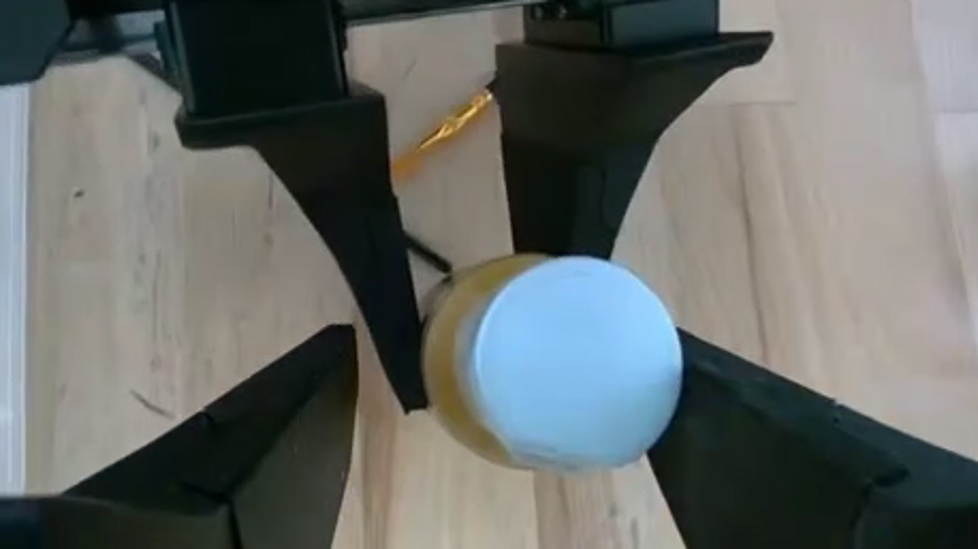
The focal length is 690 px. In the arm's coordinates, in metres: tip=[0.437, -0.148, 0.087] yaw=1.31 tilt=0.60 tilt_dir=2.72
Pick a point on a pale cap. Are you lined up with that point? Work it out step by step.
Pale cap: pixel (560, 357)
Going straight down, the gripper lands at: (490, 343)
Gap right in the picture ≈ 0.004 m
Gap up in the picture ≈ -0.004 m
Picture right, in the arm's axes = (cos(yaw), sin(yaw)) = (cos(1.31), sin(1.31)) = (0.258, 0.966)
Picture up, in the arm's axes = (-sin(yaw), cos(yaw)) = (-0.966, 0.258)
Move = gap right * picture right + gap up * picture up = 0.004 * (0.258, 0.966) + (-0.004) * (-0.966, 0.258) = (0.005, 0.003) m
Goal = tip + move = (0.437, -0.148) + (0.005, 0.003) = (0.442, -0.145) m
Distance to move = sqrt(0.005^2 + 0.003^2) = 0.006 m
Lined up (within 0.02 m)? 0.006 < 0.02, so yes
